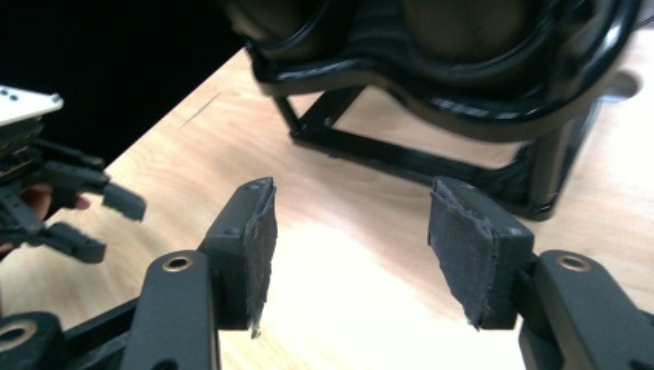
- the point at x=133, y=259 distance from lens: 36.8 cm.
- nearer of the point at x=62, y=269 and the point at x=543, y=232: The point at x=543, y=232.
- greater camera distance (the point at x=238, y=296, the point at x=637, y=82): The point at x=637, y=82.
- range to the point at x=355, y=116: 38.4 cm.
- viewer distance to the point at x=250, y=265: 7.2 cm.
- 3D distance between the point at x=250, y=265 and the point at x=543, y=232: 23.3 cm.
